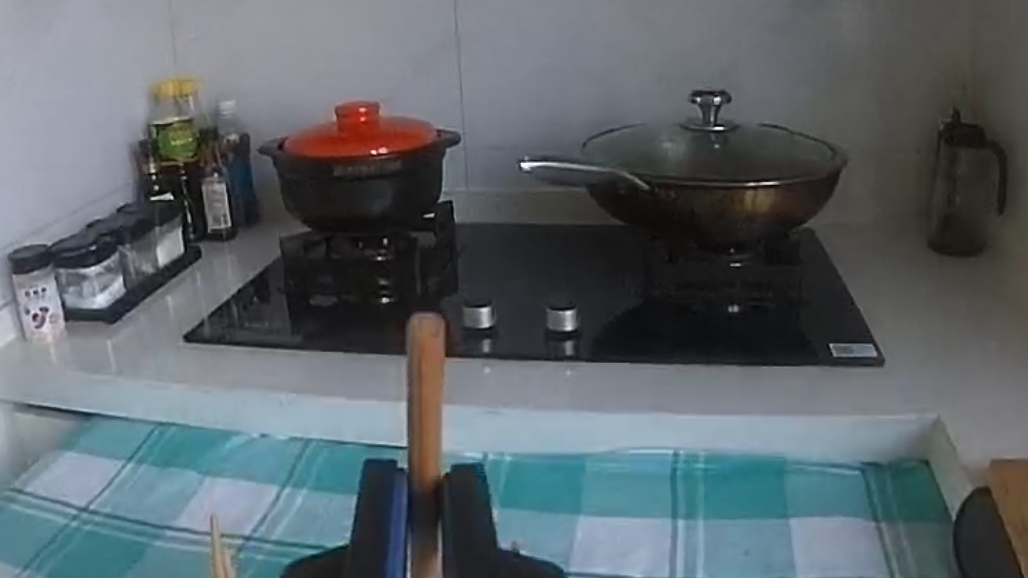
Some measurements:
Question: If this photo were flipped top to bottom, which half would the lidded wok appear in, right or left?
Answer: right

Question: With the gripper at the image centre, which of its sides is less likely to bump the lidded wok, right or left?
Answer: left

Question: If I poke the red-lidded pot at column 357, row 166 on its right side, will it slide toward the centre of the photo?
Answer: no

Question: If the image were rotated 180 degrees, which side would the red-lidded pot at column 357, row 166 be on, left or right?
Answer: right

